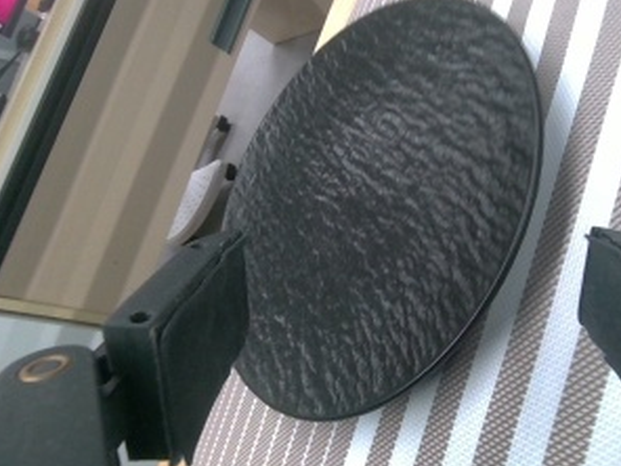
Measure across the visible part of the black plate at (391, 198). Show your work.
Real size ≈ 19.5 cm
Edges: (277, 410), (480, 4)
Apparent size = √((480 − 277)² + (410 − 4)²) = 454 px
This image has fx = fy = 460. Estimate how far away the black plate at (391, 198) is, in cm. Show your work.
Depth = focal length × real size / apparent size = 460 × 19.5 / 454 = 19.8 cm
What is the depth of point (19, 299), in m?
1.027
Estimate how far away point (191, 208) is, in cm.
168.6
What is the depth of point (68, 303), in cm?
109.3
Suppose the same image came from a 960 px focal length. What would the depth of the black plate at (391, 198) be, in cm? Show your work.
Depth = focal length × real size / apparent size = 960 × 19.5 / 454 = 41.2 cm
